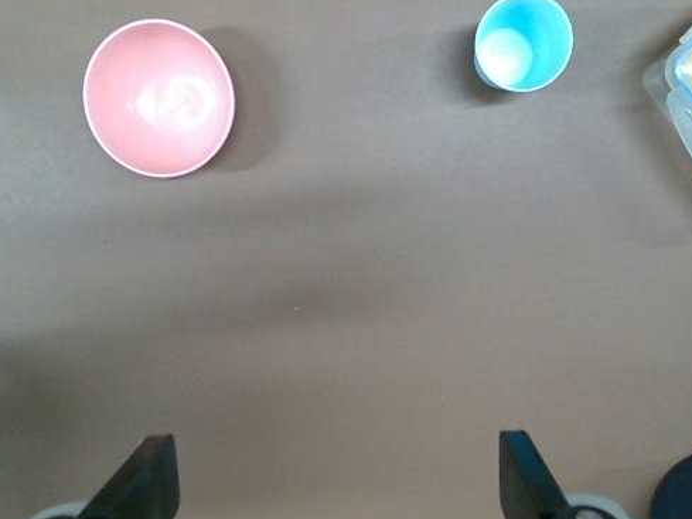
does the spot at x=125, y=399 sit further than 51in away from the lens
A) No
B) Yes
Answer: A
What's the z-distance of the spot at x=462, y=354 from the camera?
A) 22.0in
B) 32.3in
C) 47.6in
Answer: A
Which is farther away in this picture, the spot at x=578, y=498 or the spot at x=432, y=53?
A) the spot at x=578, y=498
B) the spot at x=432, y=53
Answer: A
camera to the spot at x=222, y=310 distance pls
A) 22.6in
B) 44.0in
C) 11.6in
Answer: A
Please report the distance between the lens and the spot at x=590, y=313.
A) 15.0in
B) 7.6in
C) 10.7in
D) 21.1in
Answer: D
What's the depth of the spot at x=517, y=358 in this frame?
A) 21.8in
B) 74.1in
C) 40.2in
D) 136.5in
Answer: A
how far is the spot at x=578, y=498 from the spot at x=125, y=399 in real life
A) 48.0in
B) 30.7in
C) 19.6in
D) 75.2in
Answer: C
